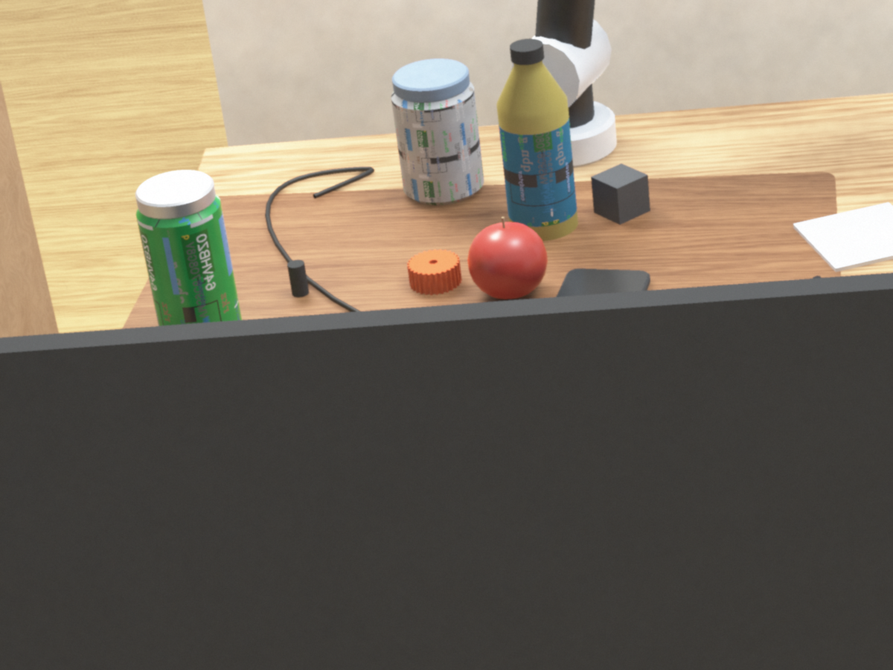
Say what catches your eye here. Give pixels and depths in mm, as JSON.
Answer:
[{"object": "cube", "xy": [621, 193], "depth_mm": 1936}]

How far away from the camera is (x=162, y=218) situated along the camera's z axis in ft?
5.756

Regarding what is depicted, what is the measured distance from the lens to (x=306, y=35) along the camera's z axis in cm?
231.5

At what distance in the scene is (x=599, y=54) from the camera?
2.050 m

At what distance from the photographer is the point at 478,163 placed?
2.022m

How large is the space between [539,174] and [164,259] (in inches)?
14.03

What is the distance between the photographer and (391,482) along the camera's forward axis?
53.19 inches

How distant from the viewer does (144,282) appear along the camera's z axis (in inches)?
130.43

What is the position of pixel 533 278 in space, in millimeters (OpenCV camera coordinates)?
(76, -49, 1822)

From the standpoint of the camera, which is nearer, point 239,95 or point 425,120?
point 425,120

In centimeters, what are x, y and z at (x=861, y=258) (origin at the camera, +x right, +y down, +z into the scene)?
(36.1, -6.6, 183.5)

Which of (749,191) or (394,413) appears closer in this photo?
(394,413)

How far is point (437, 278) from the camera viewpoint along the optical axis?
1.865 metres

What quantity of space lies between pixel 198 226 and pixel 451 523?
0.496 meters

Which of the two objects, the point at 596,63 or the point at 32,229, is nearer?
the point at 596,63

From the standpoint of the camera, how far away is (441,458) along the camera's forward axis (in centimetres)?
134.0

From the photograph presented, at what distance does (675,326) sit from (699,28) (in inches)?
42.00

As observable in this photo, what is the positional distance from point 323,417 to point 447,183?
2.334 ft
